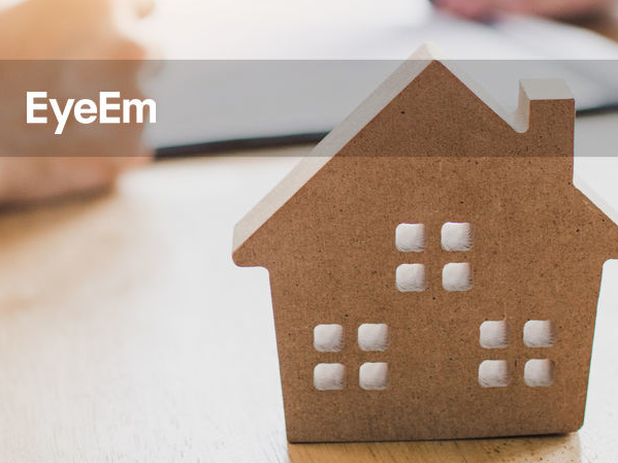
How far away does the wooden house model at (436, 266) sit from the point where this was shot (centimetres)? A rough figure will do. Maybe 32 centimetres.
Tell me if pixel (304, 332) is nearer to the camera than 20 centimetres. no
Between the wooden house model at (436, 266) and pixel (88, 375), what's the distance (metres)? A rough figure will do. roughly 0.11 metres
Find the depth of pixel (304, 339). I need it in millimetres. Close to 326 millimetres.
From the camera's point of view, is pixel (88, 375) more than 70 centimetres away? no
